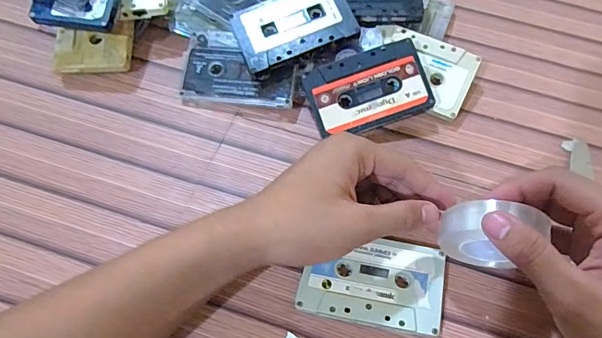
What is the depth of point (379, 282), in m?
0.299
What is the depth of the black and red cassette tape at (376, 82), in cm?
35.8
